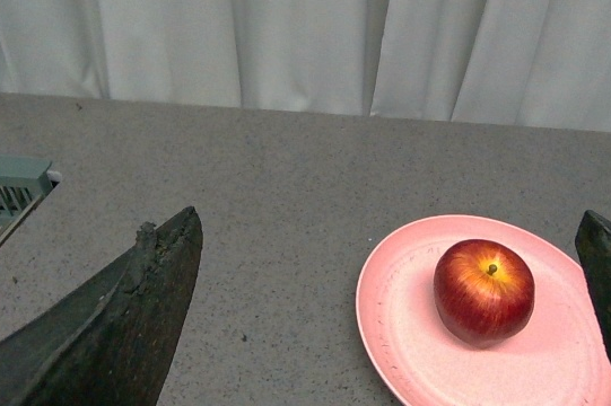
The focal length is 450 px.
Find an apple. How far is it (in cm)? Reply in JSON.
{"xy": [483, 281], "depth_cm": 34.7}
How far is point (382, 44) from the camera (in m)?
0.627
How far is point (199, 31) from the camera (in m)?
0.633
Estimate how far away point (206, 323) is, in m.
0.385
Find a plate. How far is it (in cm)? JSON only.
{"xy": [553, 363], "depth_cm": 36.3}
